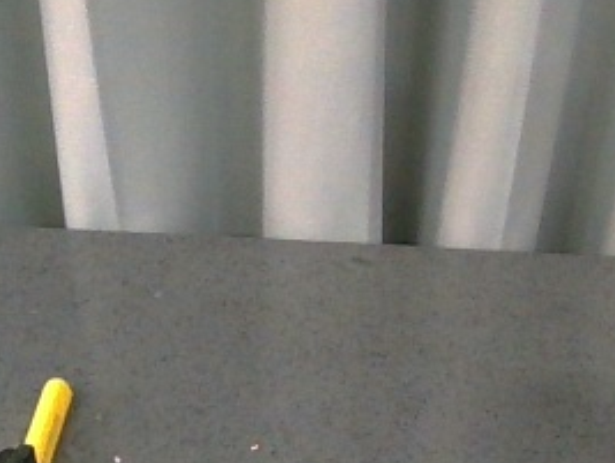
From the lens, the surface at (190, 118) is about 64.9 centimeters away.
Along the camera's viewing axis, the surface at (600, 342) is 56.7 centimeters out.
The range from the camera to the surface at (544, 229) is 68.8 centimeters.
